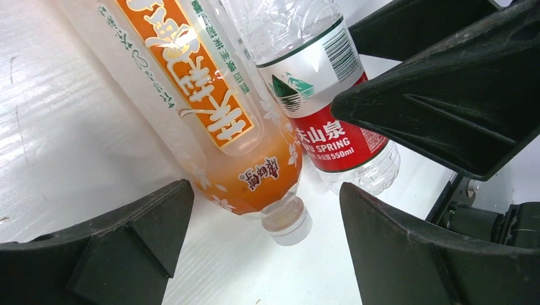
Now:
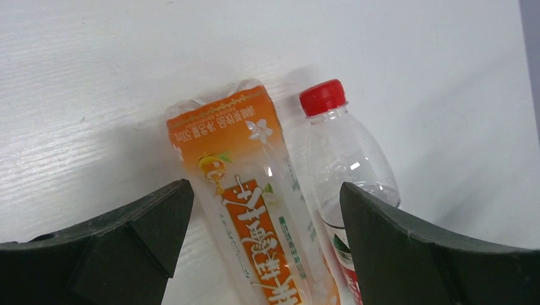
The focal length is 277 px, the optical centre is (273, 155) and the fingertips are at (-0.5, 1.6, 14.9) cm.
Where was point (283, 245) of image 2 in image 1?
[206, 47]
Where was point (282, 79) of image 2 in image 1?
out of view
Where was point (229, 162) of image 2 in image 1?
out of view
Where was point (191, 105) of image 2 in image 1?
out of view
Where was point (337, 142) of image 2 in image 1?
out of view
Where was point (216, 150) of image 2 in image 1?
out of view
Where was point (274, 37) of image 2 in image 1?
out of view
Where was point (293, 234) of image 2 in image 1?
[218, 28]
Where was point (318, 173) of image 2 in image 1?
out of view
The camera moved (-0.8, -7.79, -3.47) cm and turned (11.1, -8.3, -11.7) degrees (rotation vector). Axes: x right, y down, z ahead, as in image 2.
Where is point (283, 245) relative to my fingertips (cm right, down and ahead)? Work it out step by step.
In image 1: (206, 47)
Lens distortion: small
With the camera's turn undone = (206, 47) rotated by (-11.1, 8.3, 11.7) degrees = (266, 100)
Disparity in y = 100 - 245 = -145 px
Pixels from centre = 100 - 155 = -55 px
Depth = (focal length × move down - pixels from centre × move ahead) / disparity = (277 × (-7.79) - (-55) × (-3.47)) / (-145) = (-2157.83 - 190.85) / (-145) = -2348.68 / (-145) = 16.2 cm
Right of the camera = (x - centre x) × depth / focal length = (283 - 273) × 16.2 / 277 = 0.6 cm
Down from the camera = (y - centre y) × depth / focal length = (245 - 155) × 16.2 / 277 = 5.3 cm
Offset = (right, down, depth) - fingertips = (0.6, 5.3, 16.2) - (-0.5, 1.6, 14.9) = (1.1, 3.7, 1.3) cm
Is that point where the fingertips would close? no
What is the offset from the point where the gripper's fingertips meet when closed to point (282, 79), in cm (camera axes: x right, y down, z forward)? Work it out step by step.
In image 1: out of view, so can't triangulate
Depth by eye ≈ 22.5 cm
Right of the camera = (x - centre x) × depth / focal length = (282 - 273) × 22.5 / 277 = 0.7 cm
Down from the camera = (y - centre y) × depth / focal length = (79 - 155) × 22.5 / 277 = -6.2 cm
Offset = (right, down, depth) - fingertips = (0.7, -6.2, 22.5) - (-0.5, 1.6, 14.9) = (1.2, -7.8, 7.6) cm
Is that point where the fingertips would close? no
